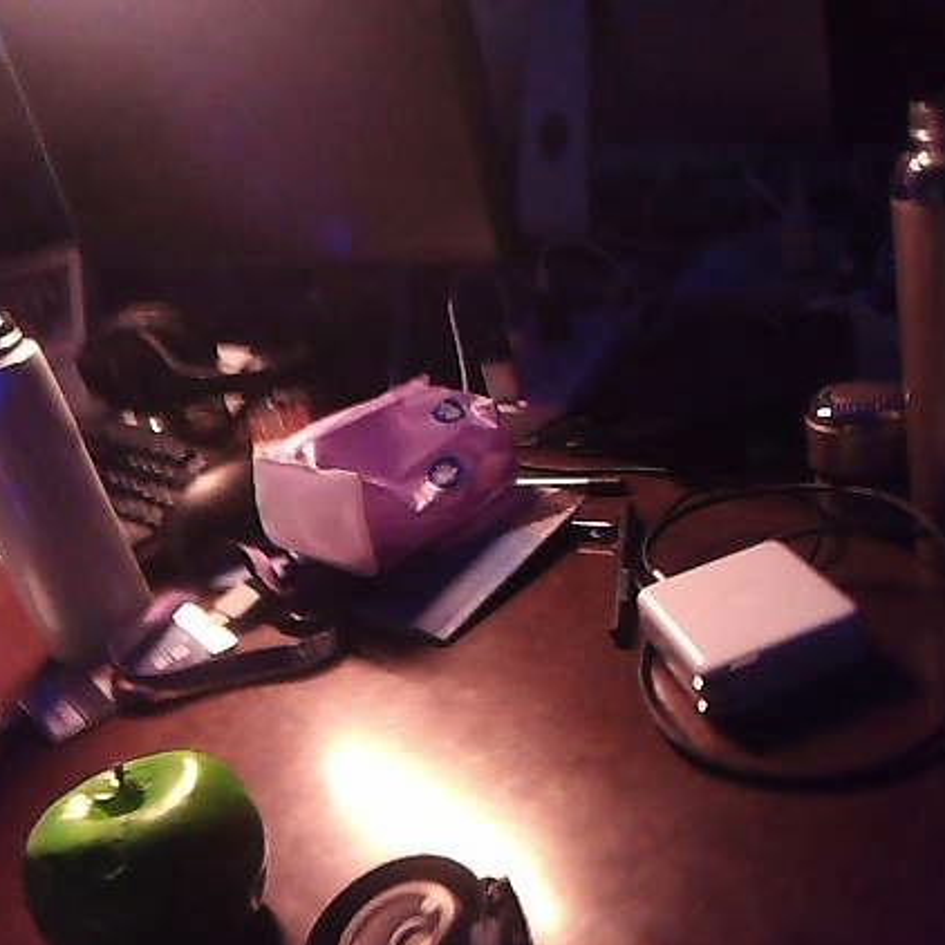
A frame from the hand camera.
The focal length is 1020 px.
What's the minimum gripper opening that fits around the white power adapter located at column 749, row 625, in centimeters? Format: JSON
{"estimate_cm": 8.4}
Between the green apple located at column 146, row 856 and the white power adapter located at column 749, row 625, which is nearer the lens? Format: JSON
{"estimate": "green apple"}
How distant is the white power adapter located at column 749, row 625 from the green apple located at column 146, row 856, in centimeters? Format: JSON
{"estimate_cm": 25.2}
